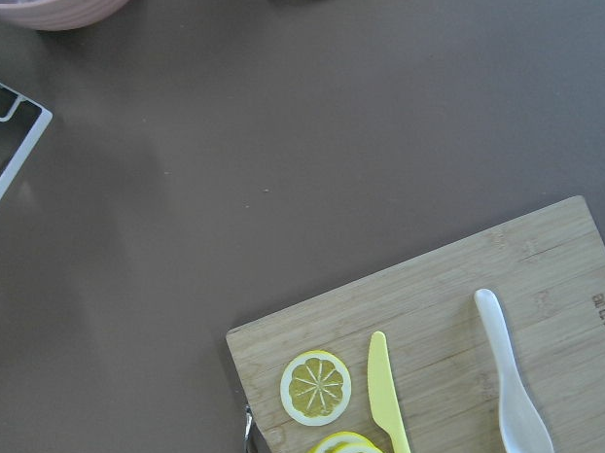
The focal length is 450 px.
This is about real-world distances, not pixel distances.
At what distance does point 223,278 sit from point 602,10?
0.440 meters

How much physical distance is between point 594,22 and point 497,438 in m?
0.393

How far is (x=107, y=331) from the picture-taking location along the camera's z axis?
15.37 inches

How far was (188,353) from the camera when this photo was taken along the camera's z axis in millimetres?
389

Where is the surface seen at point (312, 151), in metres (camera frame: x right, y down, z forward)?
(0.009, -0.069, 0.412)

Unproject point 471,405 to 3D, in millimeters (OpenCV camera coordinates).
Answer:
(139, 148, 371)

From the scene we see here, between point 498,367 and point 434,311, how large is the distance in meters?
0.068

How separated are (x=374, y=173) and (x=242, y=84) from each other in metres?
0.147

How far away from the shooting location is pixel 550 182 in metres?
0.411

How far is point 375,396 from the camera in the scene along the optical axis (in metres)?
0.368

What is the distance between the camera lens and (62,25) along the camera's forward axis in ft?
1.223

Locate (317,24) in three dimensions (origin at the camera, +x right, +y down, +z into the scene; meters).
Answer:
(0.014, -0.190, 0.425)

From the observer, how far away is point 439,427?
369 mm

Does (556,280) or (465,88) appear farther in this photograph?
(465,88)

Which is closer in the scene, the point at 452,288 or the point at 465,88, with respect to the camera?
the point at 452,288

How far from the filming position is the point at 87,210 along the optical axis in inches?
15.84

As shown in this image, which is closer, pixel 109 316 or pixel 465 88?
pixel 109 316

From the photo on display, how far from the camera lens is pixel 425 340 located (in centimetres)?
37.7

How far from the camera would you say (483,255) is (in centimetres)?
38.7

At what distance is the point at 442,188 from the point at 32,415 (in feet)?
1.329

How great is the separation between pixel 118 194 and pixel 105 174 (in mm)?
22
